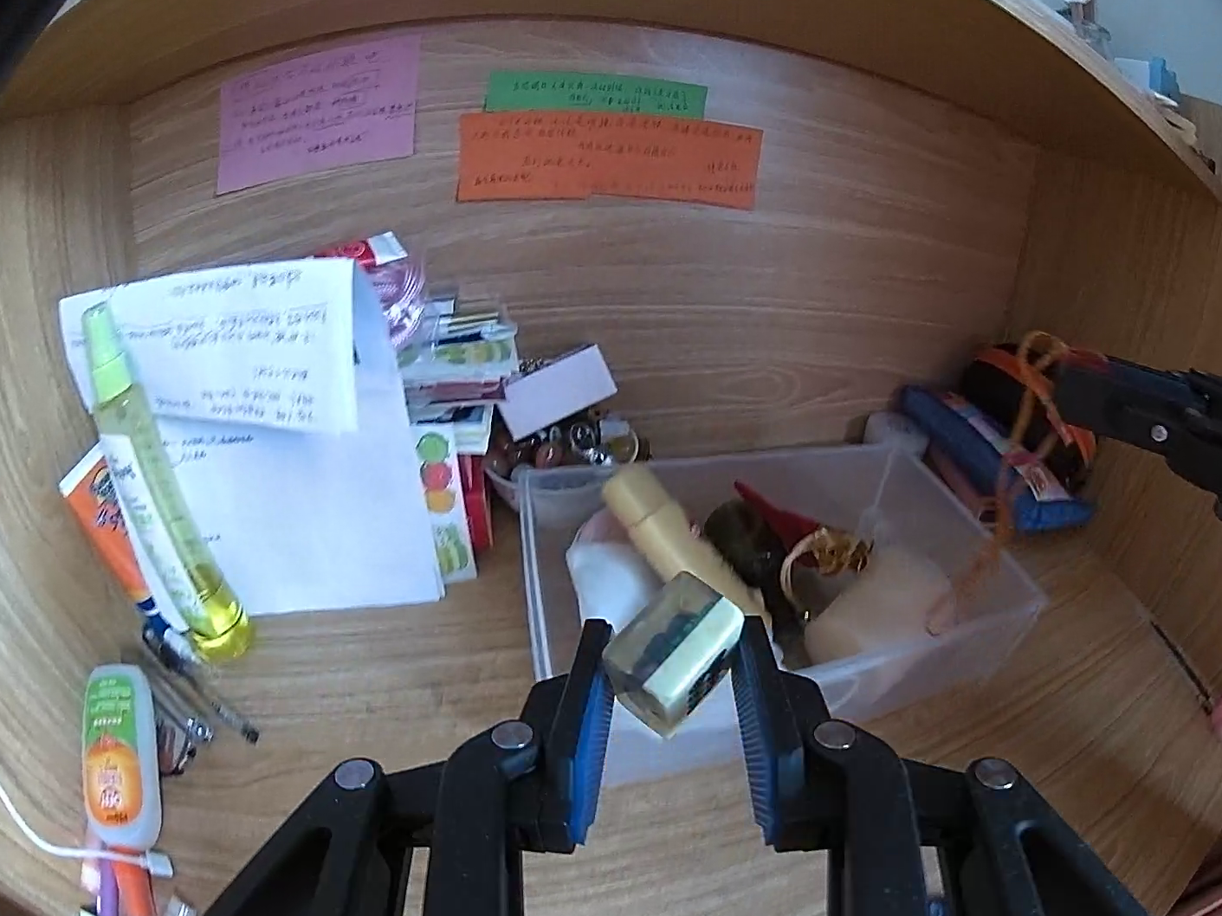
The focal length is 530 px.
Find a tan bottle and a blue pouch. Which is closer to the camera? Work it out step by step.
Tan bottle: pixel (667, 537), depth ≈ 23.8 cm
Blue pouch: pixel (988, 469), depth ≈ 39.1 cm
Depths: 23.8 < 39.1
Closer: tan bottle
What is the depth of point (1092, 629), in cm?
31.7
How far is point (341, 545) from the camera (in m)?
0.260
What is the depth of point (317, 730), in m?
0.212
